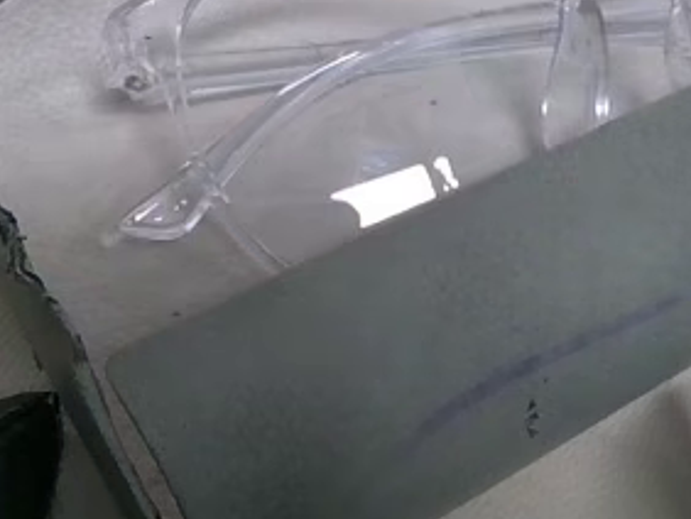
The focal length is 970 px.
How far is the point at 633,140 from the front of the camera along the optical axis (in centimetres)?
10.1

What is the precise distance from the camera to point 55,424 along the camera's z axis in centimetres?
10.1

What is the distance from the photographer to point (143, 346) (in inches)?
3.07

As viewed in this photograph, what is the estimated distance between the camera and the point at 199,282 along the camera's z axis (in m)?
0.116

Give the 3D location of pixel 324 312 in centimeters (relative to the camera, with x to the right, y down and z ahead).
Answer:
(-0.2, 0.5, 8.4)

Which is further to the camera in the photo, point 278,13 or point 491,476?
point 278,13

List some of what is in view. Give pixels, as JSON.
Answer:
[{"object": "clear glasses", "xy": [503, 23]}]

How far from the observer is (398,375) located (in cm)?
8.4

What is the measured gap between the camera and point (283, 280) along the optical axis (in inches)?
3.35

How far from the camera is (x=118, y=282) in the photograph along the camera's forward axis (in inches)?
4.53

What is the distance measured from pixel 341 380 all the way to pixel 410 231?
0.055ft

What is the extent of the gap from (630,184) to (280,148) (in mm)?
46

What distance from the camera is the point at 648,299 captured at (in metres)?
0.096

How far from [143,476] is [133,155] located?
0.196 ft

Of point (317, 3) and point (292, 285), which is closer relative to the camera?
point (292, 285)

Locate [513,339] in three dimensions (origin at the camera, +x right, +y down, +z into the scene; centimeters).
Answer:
(1.5, 0.7, 8.9)

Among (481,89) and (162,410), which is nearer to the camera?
(162,410)
